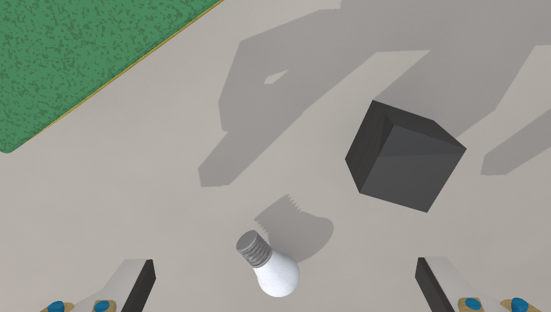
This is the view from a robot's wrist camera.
Operator: From the camera's point of view, is the bulb at <269, 265> or the block at <402, 156> farther away?
(A) the bulb (B) the block
Robot: A
Operator: Measure the bulb at <269, 265> to the block at <402, 156>, straight line.
(A) 4.6 centimetres (B) 2.8 centimetres (C) 7.5 centimetres (D) 12.3 centimetres
Robot: C
Operator: Does pixel <289, 158> fall at a range of less than 10 centimetres from the camera?
(A) No (B) Yes
Robot: A
Operator: Camera-to-pixel <247, 250> range?
(A) 27.5 centimetres (B) 8.9 centimetres (C) 15.6 centimetres (D) 5.1 centimetres
Robot: C
